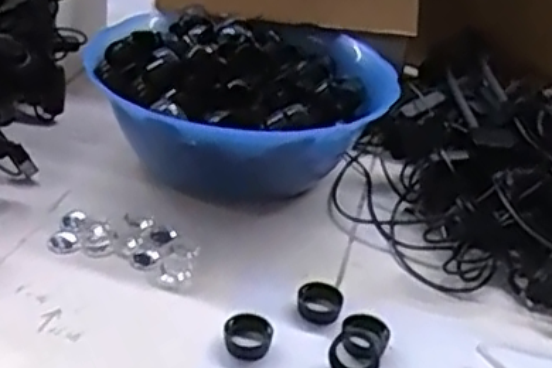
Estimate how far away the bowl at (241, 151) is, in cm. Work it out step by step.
Opposite edges: (82, 58), (400, 94)
Physical span: about 25.7 cm
Apparent span = sqrt((400 - 82)^2 + (94 - 58)^2) = 320 px
Focal length: about 790 px
Distance = focal length * physical span / apparent span = 790 * 25.7 / 320 = 63.4 cm
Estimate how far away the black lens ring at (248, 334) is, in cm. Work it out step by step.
Opposite edges: (223, 337), (273, 337)
Physical span: about 3.0 cm
Apparent span = 273 - 223 = 50 px
Distance = focal length * physical span / apparent span = 790 * 3.0 / 50 = 47.4 cm
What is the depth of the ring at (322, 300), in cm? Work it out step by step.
Opposite edges: (296, 302), (343, 302)
Physical span: about 3.0 cm
Apparent span = 343 - 296 = 47 px
Distance = focal length * physical span / apparent span = 790 * 3.0 / 47 = 50.4 cm
